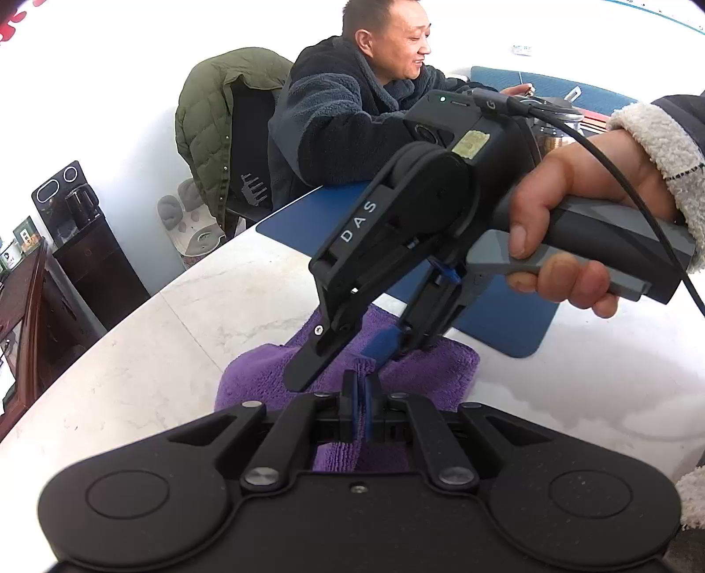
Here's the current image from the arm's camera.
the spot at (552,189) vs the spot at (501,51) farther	The spot at (501,51).
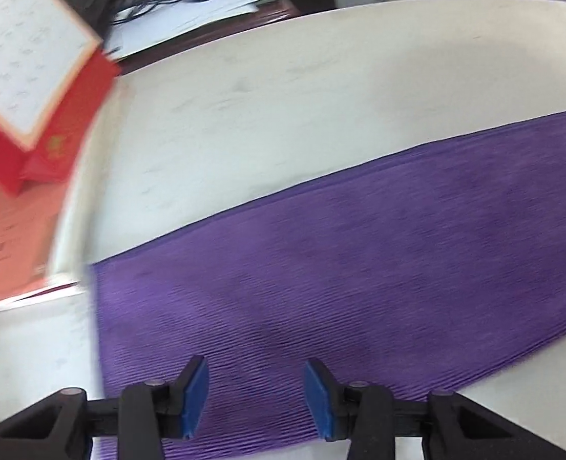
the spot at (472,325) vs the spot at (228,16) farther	The spot at (228,16).
